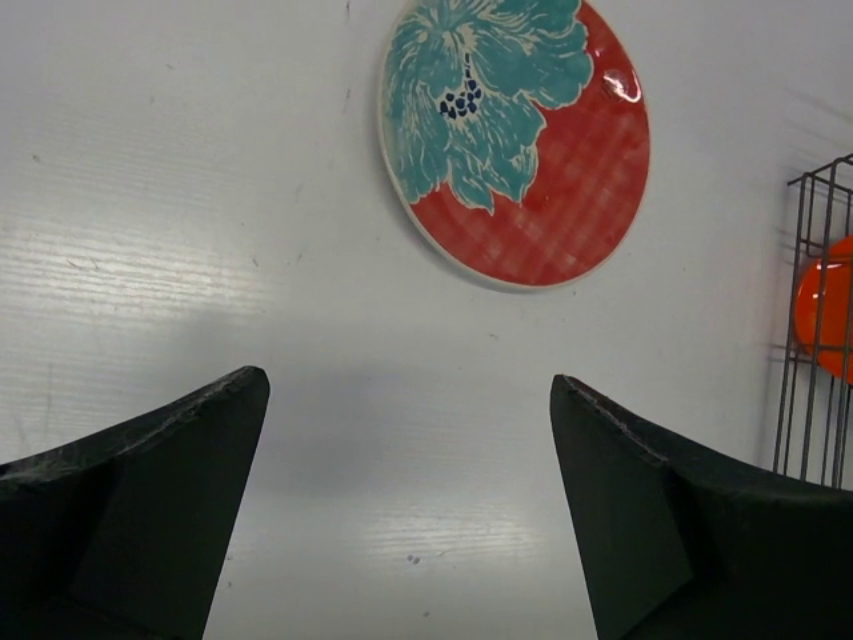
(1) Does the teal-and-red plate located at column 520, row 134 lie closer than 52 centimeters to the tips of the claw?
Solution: Yep
